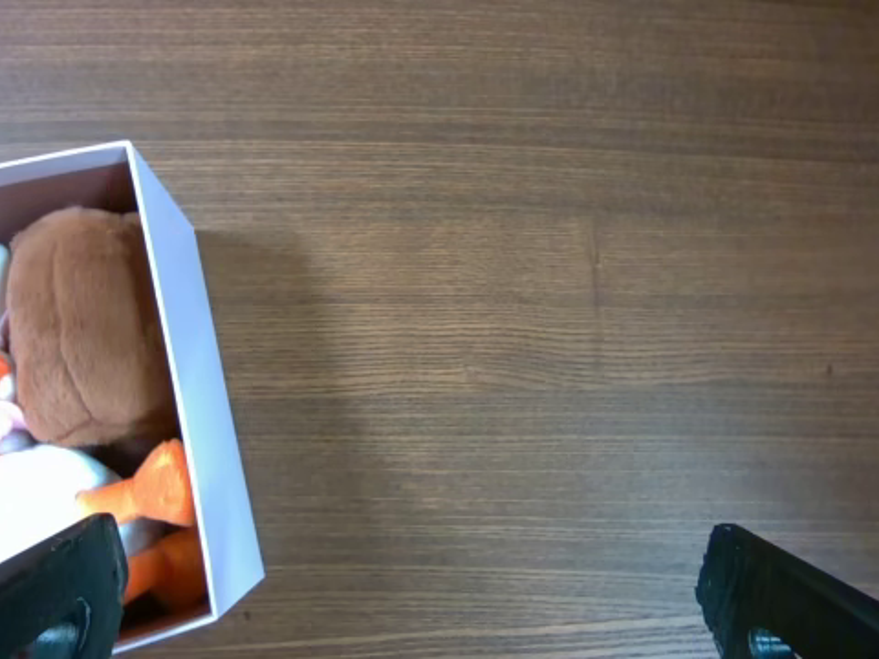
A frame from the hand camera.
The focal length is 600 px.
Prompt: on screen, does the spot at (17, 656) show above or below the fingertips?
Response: The spot at (17, 656) appears below the fingertips in the photo.

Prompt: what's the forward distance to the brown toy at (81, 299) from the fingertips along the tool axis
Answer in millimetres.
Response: 144 mm from the fingertips.

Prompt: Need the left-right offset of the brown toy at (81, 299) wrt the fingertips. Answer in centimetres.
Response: Estimate: 13.6 cm left.

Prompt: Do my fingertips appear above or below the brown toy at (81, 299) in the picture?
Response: The fingertips appear below the brown toy at (81, 299) in the picture.

